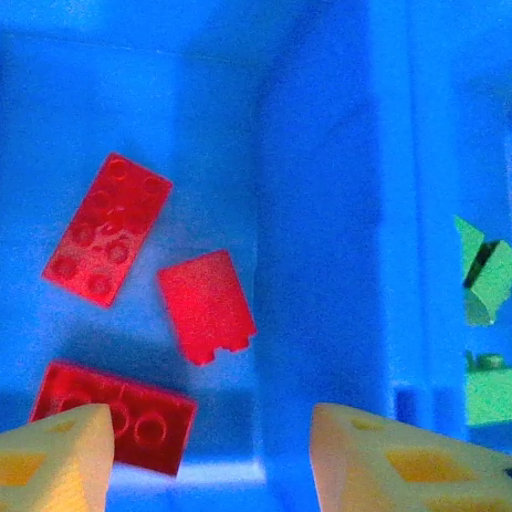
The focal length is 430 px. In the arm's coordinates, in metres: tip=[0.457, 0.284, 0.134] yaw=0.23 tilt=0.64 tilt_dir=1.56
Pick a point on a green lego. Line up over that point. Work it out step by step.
Green lego: at (497, 387)
Going straight down, the gripper lands at: (169, 378)
Offset right in the picture ≈ 0.118 m
Offset up in the picture ≈ -0.001 m
Picture right, in the arm's axes = (cos(yaw), sin(yaw)) = (cos(0.23), sin(0.23)) = (0.974, 0.228)
Picture up, in the arm's axes = (-sin(yaw), cos(yaw)) = (-0.228, 0.974)
Move = offset right × picture right + offset up × picture up = 0.118 × (0.974, 0.228) + (-0.001) × (-0.228, 0.974) = (0.115, 0.026) m
Goal = tip + move = (0.457, 0.284) + (0.115, 0.026) = (0.572, 0.310) m
Distance to move = √(0.115² + 0.026²) = 0.118 m
Lined up before moving (within 0.02 m)? 0.118 ≥ 0.02, so no
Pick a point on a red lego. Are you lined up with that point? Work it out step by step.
Red lego: at (98, 247)
Going straight down, the gripper lands at: (169, 378)
Offset right in the picture ≈ -0.032 m
Offset up in the picture ≈ 0.058 m
Picture right, in the arm's axes = (cos(yaw), sin(yaw)) = (cos(0.23), sin(0.23)) = (0.974, 0.228)
Picture up, in the arm's axes = (-sin(yaw), cos(yaw)) = (-0.228, 0.974)
Move = offset right × picture right + offset up × picture up = -0.032 × (0.974, 0.228) + 0.058 × (-0.228, 0.974) = (-0.044, 0.049) m
Goal = tip + move = (0.457, 0.284) + (-0.044, 0.049) = (0.413, 0.333) m
Distance to move = √((-0.044)² + 0.049²) = 0.066 m
Lined up (within 0.02 m)? 0.066 ≥ 0.02, so no
